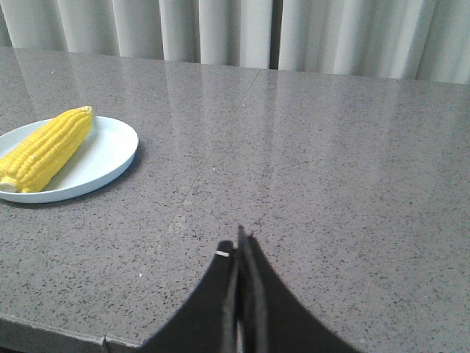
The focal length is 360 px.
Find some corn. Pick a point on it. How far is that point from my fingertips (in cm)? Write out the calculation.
Where the fingertips would meet: at (242, 267), depth ≈ 11.7 cm
Corn: at (28, 168), depth ≈ 37.7 cm
Forward = object depth - fingertip depth = 37.7 - 11.7 = 26.0 cm
Right of the fingertips ≈ -21.4 cm
Down from the fingertips ≈ -3.1 cm
Total distance = sqrt(forward^2 + right^2 + down^2) = sqrt(26.0^2 + (-21.4)^2 + (-3.1)^2) = 33.8 cm
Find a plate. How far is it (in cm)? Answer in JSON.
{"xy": [105, 154], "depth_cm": 46.8}
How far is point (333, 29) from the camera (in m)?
0.718
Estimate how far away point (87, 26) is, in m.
0.838
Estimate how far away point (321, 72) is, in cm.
77.2
